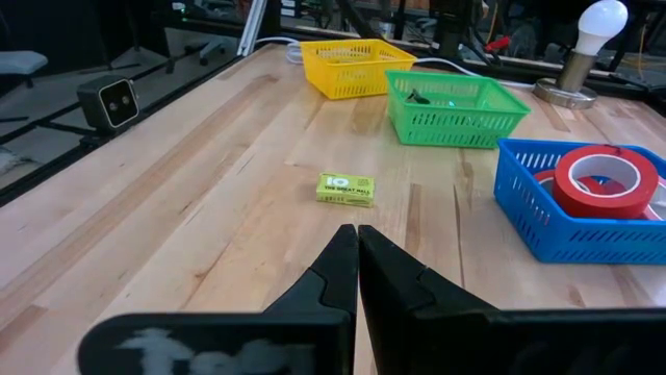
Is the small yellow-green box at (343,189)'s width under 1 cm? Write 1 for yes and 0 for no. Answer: 0
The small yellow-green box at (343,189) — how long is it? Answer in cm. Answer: Approximately 5.2 cm
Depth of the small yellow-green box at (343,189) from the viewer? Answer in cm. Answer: Approximately 31.0 cm
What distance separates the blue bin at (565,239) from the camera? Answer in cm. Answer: Approximately 24.6 cm
